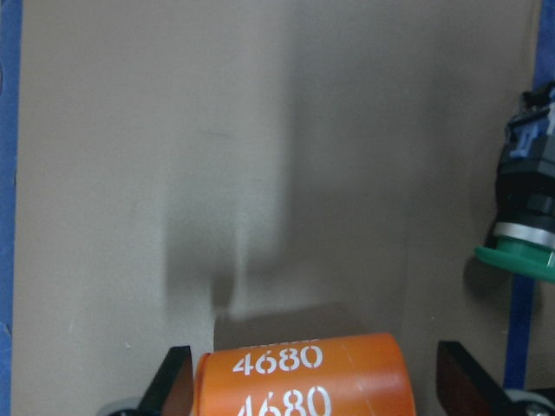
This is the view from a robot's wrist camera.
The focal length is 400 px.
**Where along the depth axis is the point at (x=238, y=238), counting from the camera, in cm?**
18.5

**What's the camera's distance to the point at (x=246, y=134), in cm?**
18.2

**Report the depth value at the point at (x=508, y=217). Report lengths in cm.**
16.1

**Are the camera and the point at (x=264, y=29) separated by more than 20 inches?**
No

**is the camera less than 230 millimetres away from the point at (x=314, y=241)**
Yes

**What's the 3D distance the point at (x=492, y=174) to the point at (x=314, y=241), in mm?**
86

